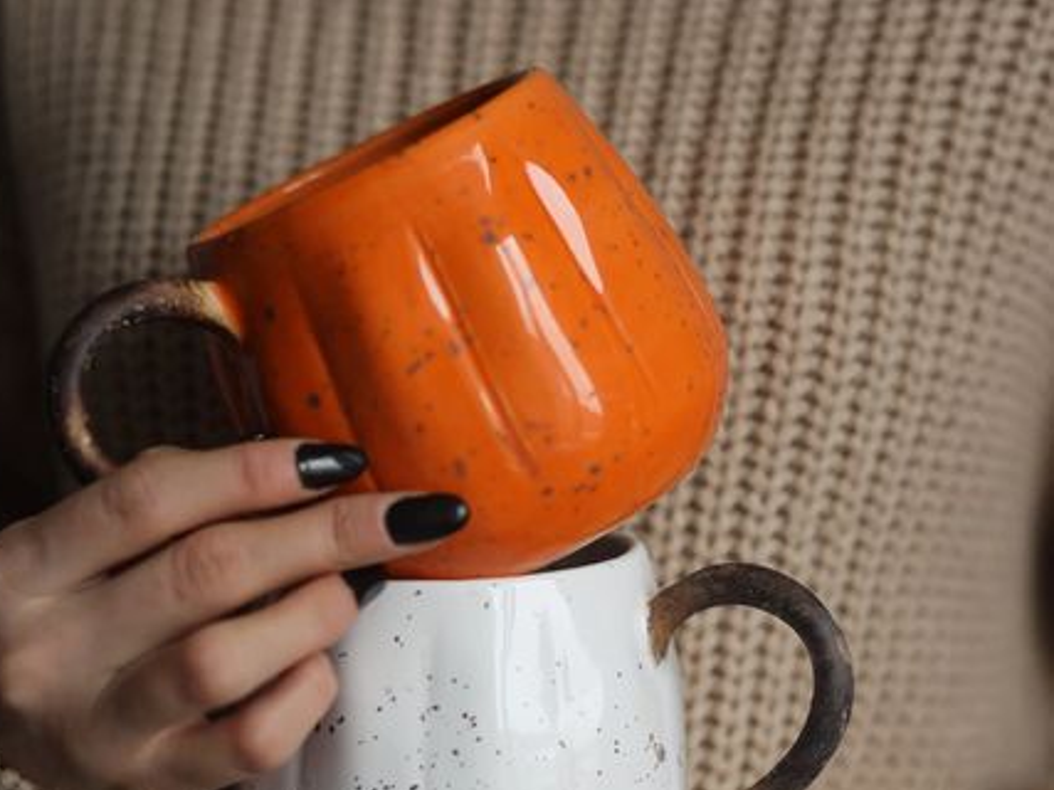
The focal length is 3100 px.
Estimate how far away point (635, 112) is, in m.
0.813
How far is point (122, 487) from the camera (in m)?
0.631
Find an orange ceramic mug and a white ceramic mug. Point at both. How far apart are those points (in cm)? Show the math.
Orange ceramic mug: at (455, 324), depth ≈ 62.3 cm
White ceramic mug: at (512, 764), depth ≈ 64.4 cm
Offset across the image ≈ 9.1 cm
Depth offset = 64.4 − 62.3 = 2.1 cm
Distance = √(offset across the image² + depth offset²) = √(9.1² + 2.1²) = 9.3 cm
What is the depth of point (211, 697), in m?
0.631
